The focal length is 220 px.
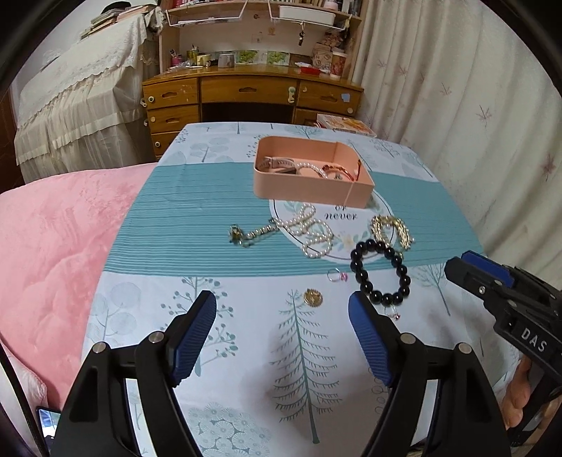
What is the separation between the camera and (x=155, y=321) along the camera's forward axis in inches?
7.31

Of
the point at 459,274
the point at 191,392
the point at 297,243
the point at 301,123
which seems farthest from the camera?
the point at 301,123

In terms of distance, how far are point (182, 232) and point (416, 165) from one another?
1.869 ft

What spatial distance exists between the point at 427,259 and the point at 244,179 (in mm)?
317

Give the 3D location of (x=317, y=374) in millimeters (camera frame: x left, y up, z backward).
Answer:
(-35, -128, -172)

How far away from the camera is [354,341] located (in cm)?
19.5

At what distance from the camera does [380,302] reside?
22.4cm

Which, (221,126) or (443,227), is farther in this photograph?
(221,126)

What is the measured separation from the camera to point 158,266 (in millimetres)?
226

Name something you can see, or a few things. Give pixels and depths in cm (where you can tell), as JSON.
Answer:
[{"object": "small gold round pendant", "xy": [313, 298], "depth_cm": 22.0}, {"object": "tree-print tablecloth", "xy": [245, 386], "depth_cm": 15.9}, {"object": "pearl necklace", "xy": [309, 230]}, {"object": "pink stone", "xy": [338, 274], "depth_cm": 24.5}, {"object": "pale strap", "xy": [278, 163], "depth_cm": 36.0}, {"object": "small charm chain", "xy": [245, 235]}]

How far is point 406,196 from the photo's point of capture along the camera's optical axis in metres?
0.368

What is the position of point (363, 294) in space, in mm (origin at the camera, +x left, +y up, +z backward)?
(-45, -30, -107)

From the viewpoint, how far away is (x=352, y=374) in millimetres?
172

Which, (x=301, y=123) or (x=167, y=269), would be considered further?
(x=301, y=123)

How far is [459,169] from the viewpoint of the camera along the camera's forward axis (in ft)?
1.386

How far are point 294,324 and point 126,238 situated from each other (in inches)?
9.65

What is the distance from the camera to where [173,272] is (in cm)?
22.4

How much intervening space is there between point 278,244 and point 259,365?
0.468 feet
